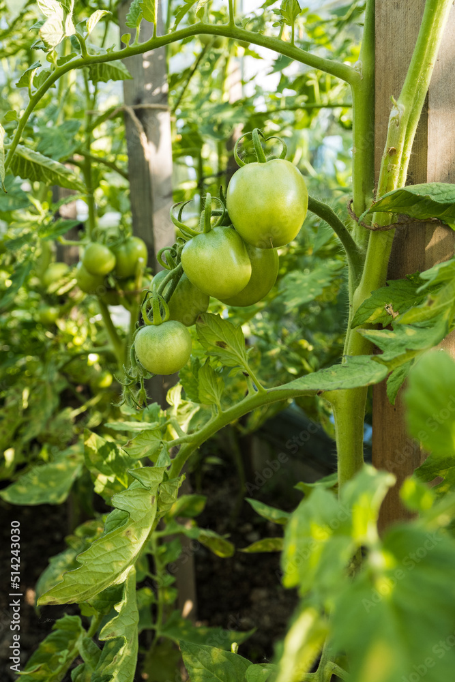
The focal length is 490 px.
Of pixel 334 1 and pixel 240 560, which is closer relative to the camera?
pixel 240 560

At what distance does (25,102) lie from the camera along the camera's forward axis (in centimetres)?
229

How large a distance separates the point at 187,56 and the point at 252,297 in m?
2.57

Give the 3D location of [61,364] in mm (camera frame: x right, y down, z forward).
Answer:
(-486, 69, 1441)

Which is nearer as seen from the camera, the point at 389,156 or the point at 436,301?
the point at 436,301

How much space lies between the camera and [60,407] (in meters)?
1.87

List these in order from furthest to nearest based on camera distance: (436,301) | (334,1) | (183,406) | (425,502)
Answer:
(334,1) > (183,406) > (436,301) > (425,502)

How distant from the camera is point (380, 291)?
0.50 metres

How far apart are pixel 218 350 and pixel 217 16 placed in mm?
1194

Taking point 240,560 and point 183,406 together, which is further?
point 240,560

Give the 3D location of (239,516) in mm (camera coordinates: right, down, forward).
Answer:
(43, 615, 1728)

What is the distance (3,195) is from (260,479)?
1.28 m

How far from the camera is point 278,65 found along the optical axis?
32.6 inches

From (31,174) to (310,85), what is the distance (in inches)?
34.6

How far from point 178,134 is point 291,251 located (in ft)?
1.55

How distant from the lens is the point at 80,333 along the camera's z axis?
5.08ft

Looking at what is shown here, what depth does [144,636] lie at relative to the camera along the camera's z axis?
129cm

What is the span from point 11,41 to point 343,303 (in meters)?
1.33

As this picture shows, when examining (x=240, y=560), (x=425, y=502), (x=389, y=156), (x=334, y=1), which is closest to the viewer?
(x=425, y=502)

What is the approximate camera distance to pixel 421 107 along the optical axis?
0.50 metres

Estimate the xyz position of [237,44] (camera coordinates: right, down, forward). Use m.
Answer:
(0.03, -0.83, 1.37)

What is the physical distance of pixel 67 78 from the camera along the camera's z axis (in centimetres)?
140

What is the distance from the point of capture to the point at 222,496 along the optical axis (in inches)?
74.0
